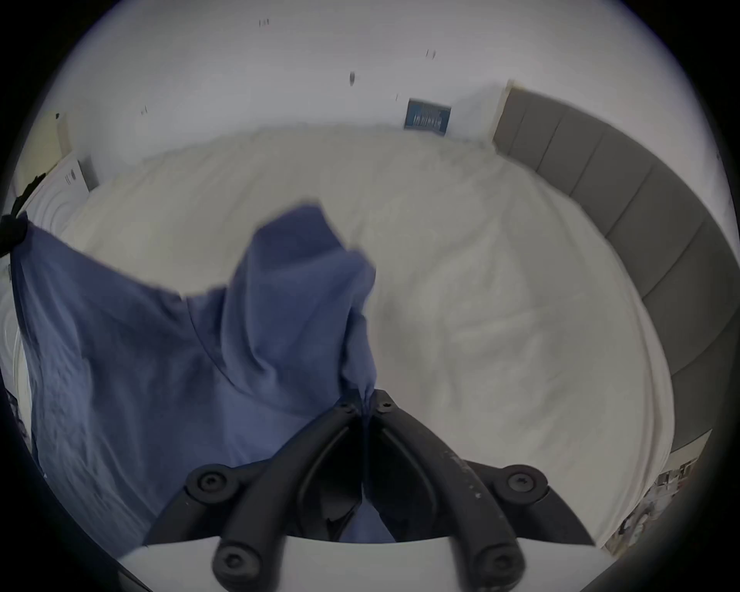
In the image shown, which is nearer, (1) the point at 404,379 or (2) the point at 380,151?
(1) the point at 404,379

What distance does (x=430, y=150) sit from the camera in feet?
1.456

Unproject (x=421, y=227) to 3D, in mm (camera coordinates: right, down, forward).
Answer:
(60, -81, 242)

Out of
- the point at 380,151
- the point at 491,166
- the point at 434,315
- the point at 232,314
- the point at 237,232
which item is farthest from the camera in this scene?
the point at 491,166

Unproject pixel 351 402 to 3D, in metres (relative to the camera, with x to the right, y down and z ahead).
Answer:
(-0.009, 0.048, 0.093)

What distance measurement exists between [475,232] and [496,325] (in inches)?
5.07

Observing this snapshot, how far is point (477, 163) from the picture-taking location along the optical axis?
43.4cm

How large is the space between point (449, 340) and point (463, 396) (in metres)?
0.047

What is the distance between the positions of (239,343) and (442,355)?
0.509ft

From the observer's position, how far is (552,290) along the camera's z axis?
0.212 meters

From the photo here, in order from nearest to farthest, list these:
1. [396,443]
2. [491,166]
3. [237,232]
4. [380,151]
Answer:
[396,443] → [237,232] → [380,151] → [491,166]

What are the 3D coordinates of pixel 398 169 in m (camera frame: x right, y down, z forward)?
(0.049, -0.220, 0.335)

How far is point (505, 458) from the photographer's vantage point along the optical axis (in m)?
0.118

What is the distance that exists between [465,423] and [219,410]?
0.181 metres

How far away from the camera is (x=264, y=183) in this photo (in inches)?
10.80

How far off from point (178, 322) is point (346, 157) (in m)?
0.370

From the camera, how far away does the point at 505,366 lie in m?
0.162

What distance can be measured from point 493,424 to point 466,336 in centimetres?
7.8

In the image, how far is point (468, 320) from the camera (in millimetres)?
182

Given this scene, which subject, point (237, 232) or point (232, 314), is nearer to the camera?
point (232, 314)

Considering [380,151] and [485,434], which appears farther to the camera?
[380,151]

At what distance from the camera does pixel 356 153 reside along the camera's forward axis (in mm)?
369

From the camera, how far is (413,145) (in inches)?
18.28
